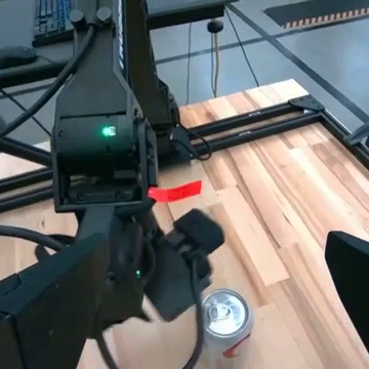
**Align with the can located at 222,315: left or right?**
Right!

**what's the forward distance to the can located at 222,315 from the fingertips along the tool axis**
Approximately 18.5 centimeters.

